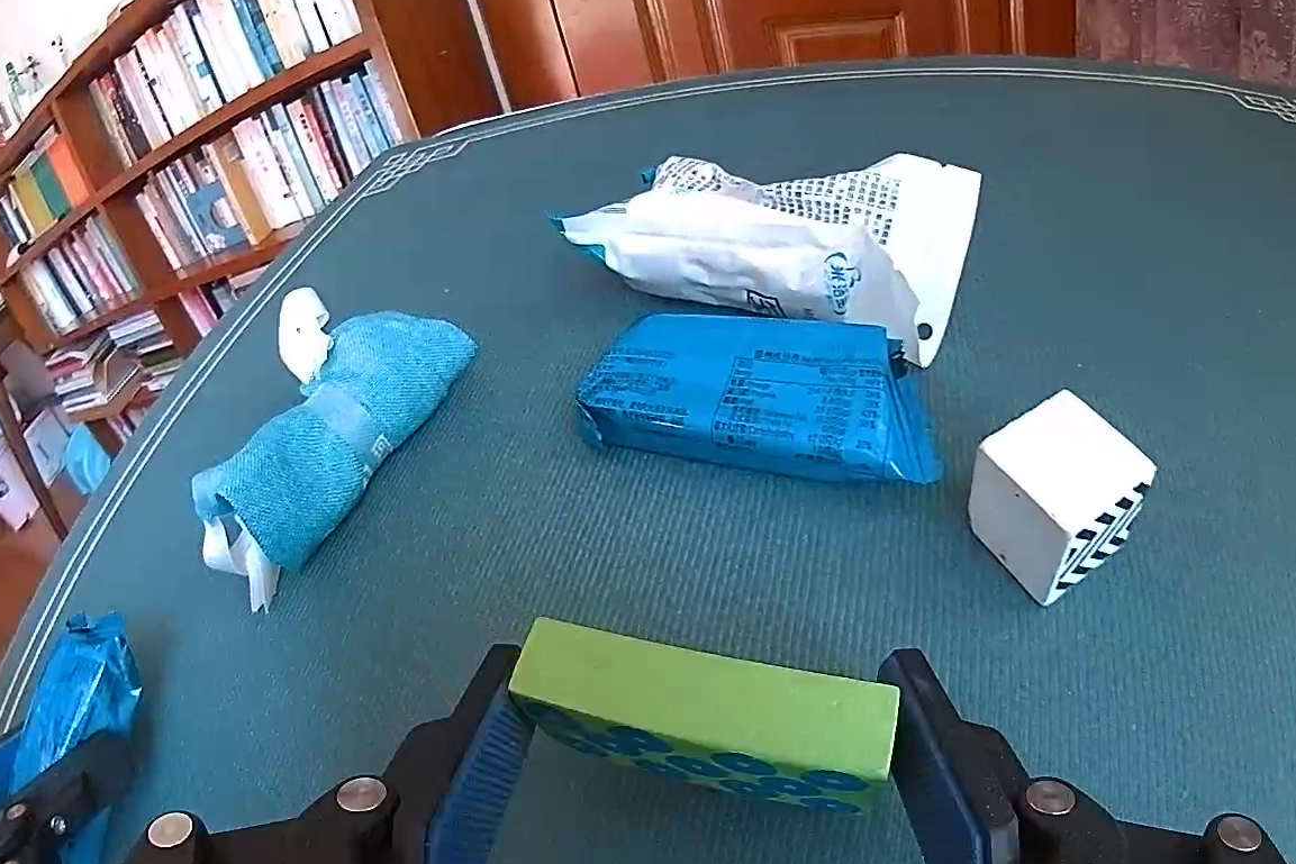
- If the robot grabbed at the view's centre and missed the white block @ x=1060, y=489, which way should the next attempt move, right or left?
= right
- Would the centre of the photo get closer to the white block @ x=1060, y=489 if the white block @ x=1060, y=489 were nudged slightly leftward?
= yes
